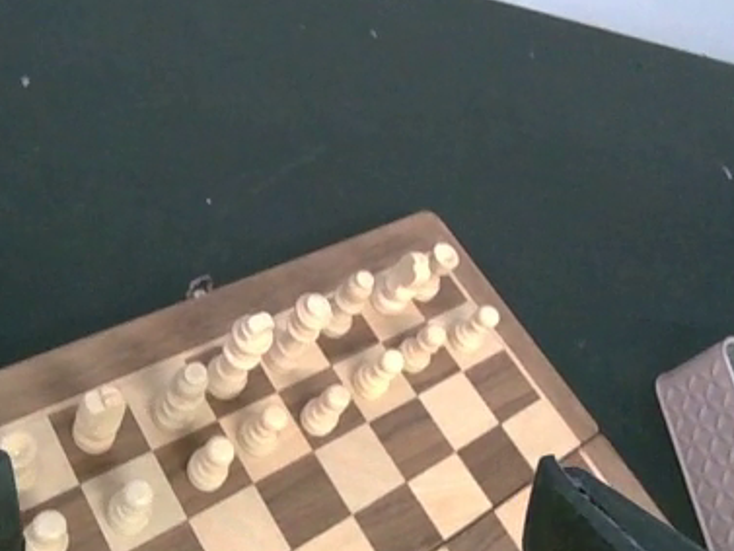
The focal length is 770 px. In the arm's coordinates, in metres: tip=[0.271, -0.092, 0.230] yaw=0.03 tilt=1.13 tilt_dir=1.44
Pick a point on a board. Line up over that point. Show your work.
Board: at (396, 468)
Spot straight below the gripper: below the image
Gap right in the image ≈ 0.119 m
Gap up in the image ≈ 0.091 m
Image right, in the arm's axes = (cos(yaw), sin(yaw)) = (cos(0.03), sin(0.03)) = (1.000, 0.030)
Image up, in the arm's axes = (-sin(yaw), cos(yaw)) = (-0.030, 1.000)
Move = gap right · image right + gap up · image up = 0.119 · (1.000, 0.030) + 0.091 · (-0.030, 1.000) = (0.116, 0.095) m
Target = tip + move = (0.271, -0.092) + (0.116, 0.095) = (0.387, 0.003) m
Distance to move = √(0.116² + 0.095²) = 0.150 m
Lined up before the move (within 0.02 m)? 0.150 ≥ 0.02, so no
